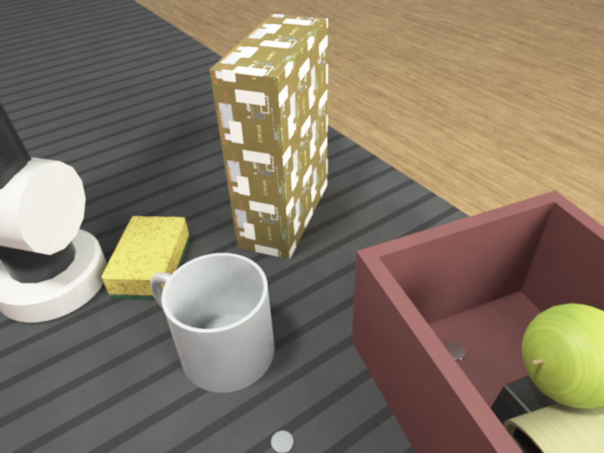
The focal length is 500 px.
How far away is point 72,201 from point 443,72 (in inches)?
86.97

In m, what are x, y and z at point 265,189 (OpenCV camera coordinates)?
(-0.037, -0.038, 0.510)

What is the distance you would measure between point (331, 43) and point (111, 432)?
257.3 cm

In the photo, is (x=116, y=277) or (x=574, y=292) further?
(x=116, y=277)

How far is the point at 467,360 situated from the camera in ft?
1.498

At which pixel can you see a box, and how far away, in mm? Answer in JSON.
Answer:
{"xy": [274, 130], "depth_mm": 460}

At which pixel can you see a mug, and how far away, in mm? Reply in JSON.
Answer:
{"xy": [218, 305], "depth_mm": 493}

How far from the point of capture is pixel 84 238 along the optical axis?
1.810ft

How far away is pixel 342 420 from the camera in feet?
1.378

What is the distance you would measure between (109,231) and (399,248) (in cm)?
37.9

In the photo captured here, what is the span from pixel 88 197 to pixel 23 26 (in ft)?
2.560

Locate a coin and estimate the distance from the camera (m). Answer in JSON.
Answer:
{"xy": [281, 442], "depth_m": 0.406}

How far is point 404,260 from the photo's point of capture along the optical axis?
0.411 metres

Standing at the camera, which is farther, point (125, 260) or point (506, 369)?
point (125, 260)

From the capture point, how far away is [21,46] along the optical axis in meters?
1.091

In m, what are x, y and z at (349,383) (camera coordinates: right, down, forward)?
(0.043, 0.140, 0.446)

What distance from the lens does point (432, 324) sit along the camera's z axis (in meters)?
0.489

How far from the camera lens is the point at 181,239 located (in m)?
0.566

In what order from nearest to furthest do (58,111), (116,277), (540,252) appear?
(540,252)
(116,277)
(58,111)

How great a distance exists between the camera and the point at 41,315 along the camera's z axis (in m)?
0.501
